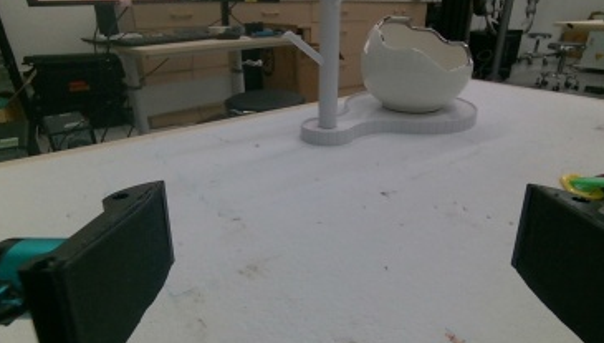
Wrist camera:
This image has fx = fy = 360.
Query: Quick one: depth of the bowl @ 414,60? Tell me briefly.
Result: Roughly 39.1 centimeters from the viewpoint.
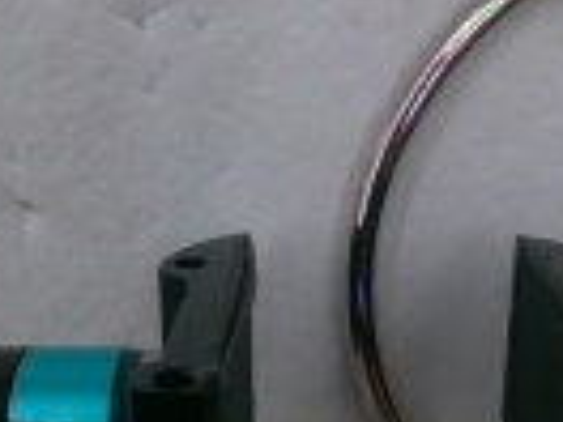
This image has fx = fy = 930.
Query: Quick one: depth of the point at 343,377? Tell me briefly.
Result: Roughly 11.2 centimeters from the viewpoint.
